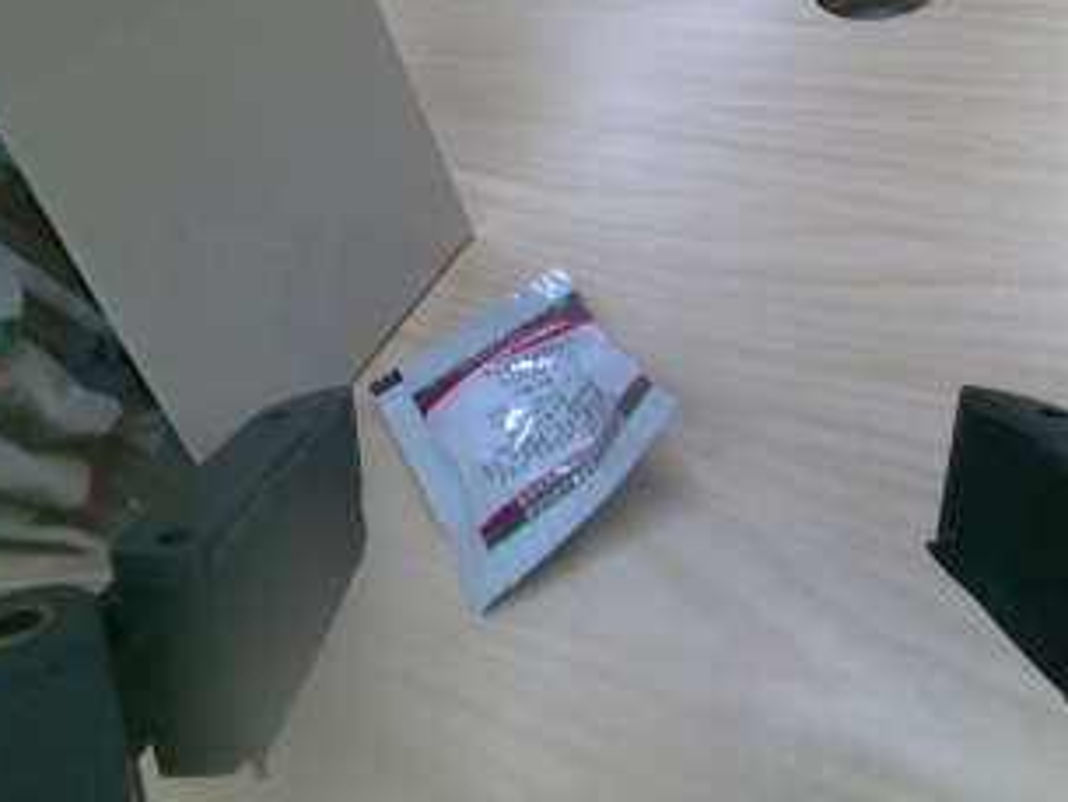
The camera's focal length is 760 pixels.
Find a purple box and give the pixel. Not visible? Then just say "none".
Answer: none
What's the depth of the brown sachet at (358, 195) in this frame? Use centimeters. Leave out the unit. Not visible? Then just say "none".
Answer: none
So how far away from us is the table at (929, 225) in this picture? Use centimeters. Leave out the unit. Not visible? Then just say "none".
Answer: 23.0
